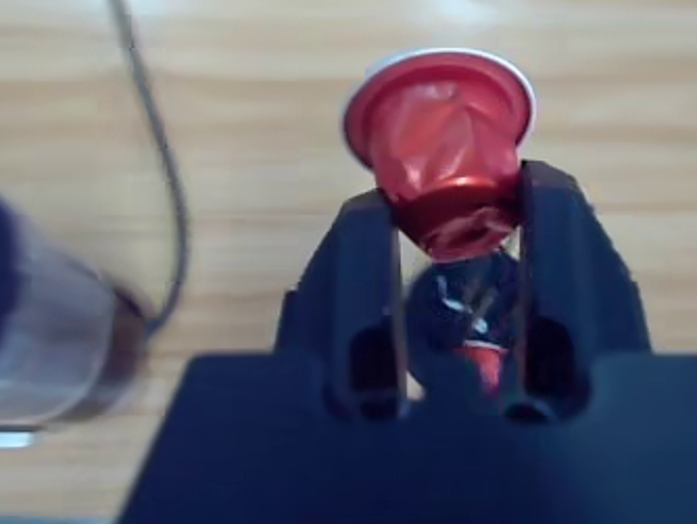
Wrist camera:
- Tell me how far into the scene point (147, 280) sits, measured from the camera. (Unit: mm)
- I'd say 454 mm.
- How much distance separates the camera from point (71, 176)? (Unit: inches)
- The camera is 18.8 in from point (71, 176).
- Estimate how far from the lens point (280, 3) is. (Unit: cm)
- I'd estimate 50.8 cm.
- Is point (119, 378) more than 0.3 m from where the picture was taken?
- Yep.
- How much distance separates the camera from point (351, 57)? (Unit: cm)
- About 49.2 cm from the camera.
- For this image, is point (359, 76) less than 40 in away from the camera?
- Yep.
